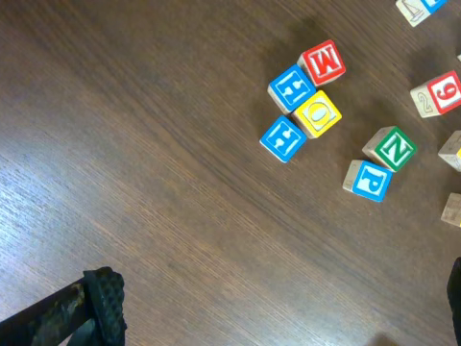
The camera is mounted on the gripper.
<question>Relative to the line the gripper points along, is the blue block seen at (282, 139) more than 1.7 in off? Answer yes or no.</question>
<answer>no</answer>
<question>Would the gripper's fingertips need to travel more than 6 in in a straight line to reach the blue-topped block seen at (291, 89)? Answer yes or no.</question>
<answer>yes</answer>
